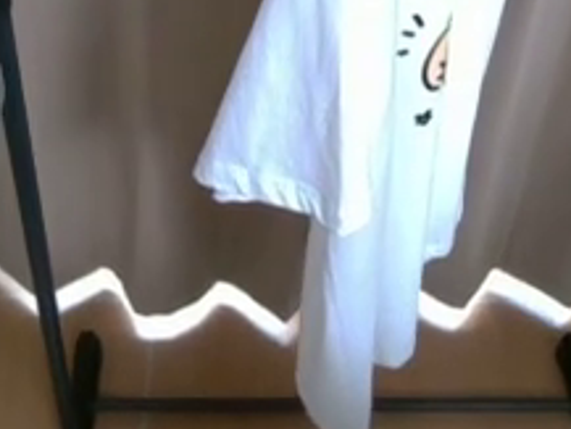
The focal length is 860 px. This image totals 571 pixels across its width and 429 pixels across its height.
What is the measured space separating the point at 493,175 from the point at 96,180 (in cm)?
58.9

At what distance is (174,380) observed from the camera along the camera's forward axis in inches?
54.42

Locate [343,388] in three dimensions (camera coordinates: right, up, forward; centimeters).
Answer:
(5.4, -16.2, 83.9)

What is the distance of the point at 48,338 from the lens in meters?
1.038

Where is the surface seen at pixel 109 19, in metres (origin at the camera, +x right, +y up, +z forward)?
(-0.221, 0.244, 1.045)

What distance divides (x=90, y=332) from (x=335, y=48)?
102.4 cm

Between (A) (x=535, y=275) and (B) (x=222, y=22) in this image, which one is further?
(A) (x=535, y=275)

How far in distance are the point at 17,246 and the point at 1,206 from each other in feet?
0.310

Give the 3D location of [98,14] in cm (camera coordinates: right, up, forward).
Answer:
(-23.4, 25.0, 104.2)

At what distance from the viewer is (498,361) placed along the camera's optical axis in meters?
1.455

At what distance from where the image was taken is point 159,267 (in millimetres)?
1364

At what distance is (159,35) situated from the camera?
105.6 cm

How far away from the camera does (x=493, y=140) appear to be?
122.5 cm

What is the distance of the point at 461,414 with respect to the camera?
1.386 meters

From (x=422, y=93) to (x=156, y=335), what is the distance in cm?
84.4

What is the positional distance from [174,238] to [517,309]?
0.620 m

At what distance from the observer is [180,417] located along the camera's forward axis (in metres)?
1.340

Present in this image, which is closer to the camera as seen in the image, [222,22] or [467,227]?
[222,22]

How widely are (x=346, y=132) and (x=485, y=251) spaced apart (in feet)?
3.040

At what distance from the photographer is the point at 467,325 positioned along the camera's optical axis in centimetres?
150.8
